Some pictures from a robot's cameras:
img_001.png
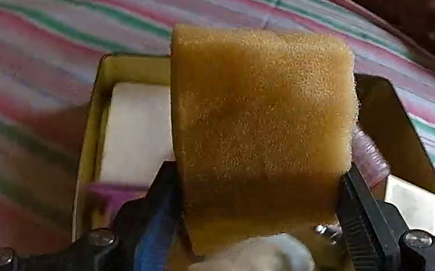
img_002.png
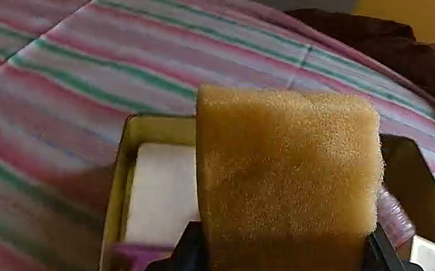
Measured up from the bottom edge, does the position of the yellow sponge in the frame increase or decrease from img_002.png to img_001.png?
Increase

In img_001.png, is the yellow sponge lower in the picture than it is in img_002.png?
No

